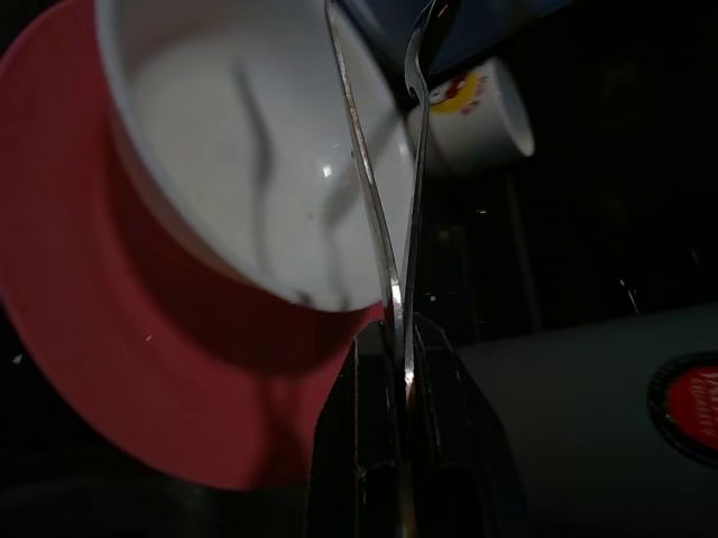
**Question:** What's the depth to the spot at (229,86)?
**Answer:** Maybe 186 mm.

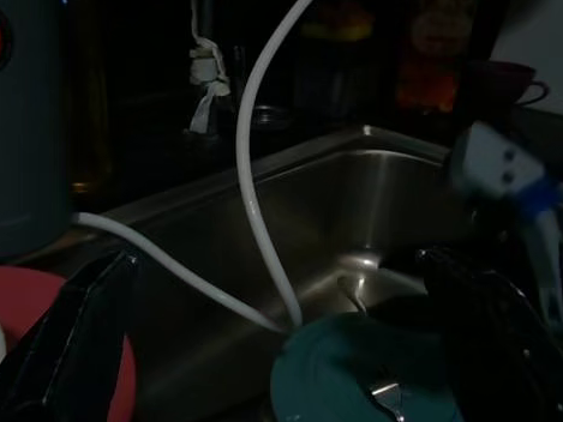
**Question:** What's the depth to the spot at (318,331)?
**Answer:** Maybe 515 mm.

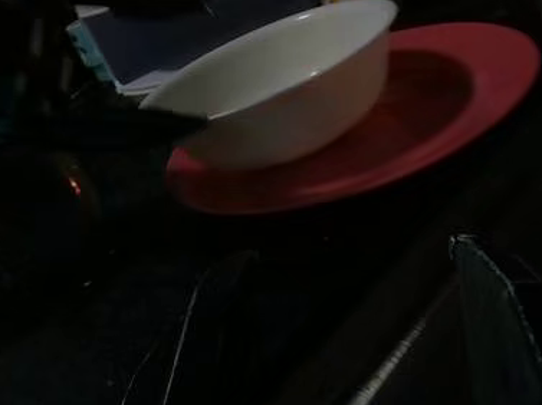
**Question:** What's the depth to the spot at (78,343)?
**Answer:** Maybe 242 mm.

